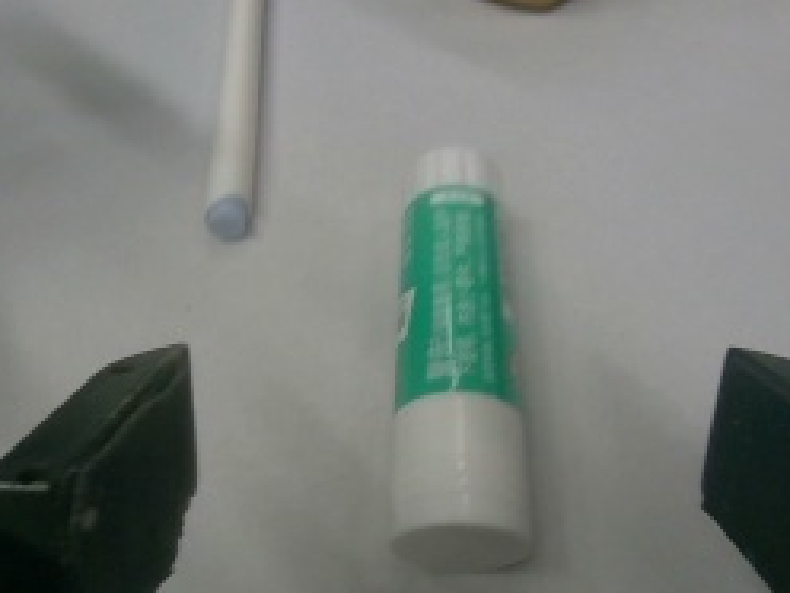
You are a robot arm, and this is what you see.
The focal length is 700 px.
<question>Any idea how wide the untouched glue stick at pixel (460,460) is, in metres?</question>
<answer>0.022 metres.</answer>
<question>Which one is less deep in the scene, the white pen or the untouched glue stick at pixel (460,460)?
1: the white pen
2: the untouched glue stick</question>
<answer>2</answer>
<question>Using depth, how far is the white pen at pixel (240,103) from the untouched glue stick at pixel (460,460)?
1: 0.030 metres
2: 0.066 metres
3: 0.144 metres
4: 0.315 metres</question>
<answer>3</answer>
